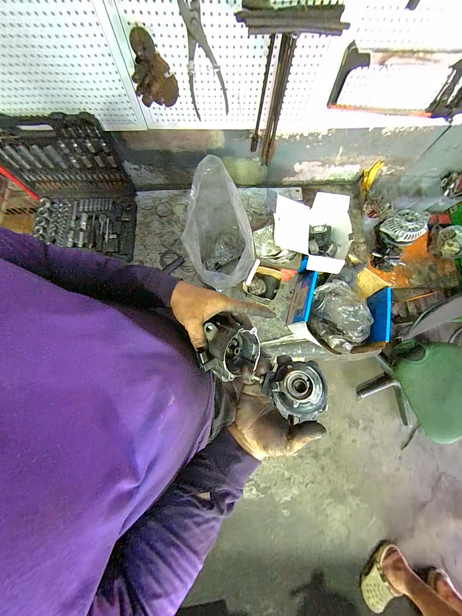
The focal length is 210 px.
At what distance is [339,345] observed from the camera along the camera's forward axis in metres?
0.64

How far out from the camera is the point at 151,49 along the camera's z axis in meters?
0.48

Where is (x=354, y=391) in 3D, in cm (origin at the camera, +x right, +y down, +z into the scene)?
(75.9, 51.2, 131.8)

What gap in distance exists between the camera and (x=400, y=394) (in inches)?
54.55

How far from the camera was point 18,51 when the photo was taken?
49.1cm

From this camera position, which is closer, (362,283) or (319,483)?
(362,283)

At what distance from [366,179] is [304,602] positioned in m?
2.09

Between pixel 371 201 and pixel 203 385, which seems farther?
pixel 371 201

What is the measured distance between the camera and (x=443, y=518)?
3.869 ft

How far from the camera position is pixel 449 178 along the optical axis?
921 millimetres

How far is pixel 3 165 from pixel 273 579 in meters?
2.22

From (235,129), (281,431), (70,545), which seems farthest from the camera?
(235,129)

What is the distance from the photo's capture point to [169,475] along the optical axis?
0.28m

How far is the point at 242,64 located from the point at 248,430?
0.81 meters

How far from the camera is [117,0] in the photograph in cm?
42.4

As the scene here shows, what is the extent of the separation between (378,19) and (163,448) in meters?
0.91

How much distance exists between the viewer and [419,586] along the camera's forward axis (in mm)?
959

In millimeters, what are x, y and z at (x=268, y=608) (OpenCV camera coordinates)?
(192, 1536, 1095)

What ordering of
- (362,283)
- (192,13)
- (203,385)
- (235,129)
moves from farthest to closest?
(362,283) > (235,129) > (192,13) > (203,385)

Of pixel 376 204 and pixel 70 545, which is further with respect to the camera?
pixel 376 204

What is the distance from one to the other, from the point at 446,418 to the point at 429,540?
2.401ft

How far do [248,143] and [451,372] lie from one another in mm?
1402

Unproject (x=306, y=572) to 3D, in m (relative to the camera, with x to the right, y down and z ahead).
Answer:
(0.403, 1.400, 1.136)
